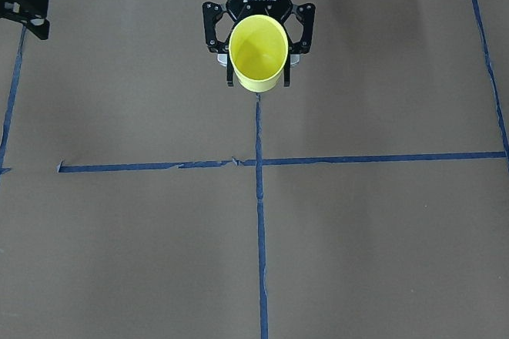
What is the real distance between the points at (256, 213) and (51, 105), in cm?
37.4
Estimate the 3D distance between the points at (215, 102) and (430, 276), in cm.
42.7
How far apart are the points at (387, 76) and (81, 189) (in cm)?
52.3
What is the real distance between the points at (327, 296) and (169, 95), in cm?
40.2
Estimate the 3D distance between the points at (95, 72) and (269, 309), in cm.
47.0
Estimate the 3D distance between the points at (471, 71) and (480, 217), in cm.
25.4
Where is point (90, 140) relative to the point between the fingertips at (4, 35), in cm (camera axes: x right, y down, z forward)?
-1.7, 13.3, 27.9
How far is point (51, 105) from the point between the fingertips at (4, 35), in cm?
31.8
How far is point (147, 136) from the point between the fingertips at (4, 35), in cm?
32.0
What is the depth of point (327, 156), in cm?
84.2
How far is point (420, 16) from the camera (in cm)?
96.3
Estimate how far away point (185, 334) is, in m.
0.731
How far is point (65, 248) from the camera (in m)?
0.772
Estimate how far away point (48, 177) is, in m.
0.811
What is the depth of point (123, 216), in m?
0.790
